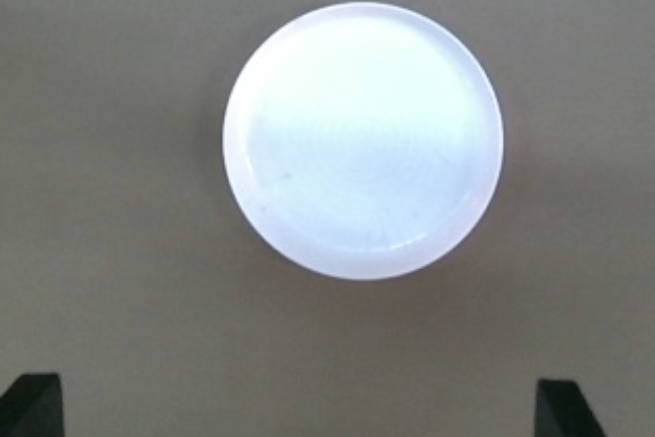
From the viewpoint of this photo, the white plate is 21 inches away.
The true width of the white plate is 7 inches.
